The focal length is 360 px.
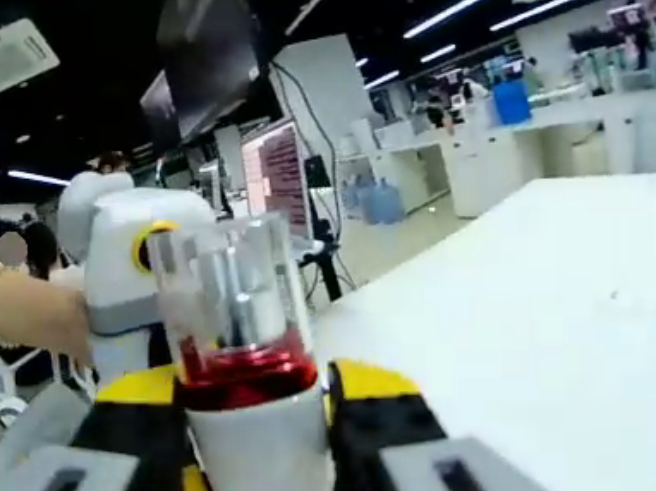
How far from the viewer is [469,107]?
8.780 ft

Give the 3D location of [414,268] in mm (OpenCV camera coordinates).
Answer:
(187, 52, 761)

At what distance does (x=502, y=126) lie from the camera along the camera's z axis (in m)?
2.51

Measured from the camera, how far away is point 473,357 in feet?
1.40

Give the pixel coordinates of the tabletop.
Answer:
(607, 344)

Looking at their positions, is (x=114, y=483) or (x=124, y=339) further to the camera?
(x=124, y=339)

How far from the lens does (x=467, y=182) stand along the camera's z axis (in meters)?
2.85

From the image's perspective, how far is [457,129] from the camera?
2.83m

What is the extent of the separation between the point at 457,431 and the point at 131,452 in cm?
35.3

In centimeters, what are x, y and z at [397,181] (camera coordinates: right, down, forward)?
(74.9, -66.3, 373.9)

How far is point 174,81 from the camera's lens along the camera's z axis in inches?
31.78

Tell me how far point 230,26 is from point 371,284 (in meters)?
0.56

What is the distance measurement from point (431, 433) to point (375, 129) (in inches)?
167.52

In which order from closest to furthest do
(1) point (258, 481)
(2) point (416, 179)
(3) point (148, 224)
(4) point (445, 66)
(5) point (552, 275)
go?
(1) point (258, 481) → (3) point (148, 224) → (5) point (552, 275) → (2) point (416, 179) → (4) point (445, 66)

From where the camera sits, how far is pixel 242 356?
0.09m

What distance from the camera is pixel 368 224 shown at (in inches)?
154.02

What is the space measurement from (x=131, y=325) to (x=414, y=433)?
137 mm

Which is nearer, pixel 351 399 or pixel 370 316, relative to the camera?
pixel 351 399
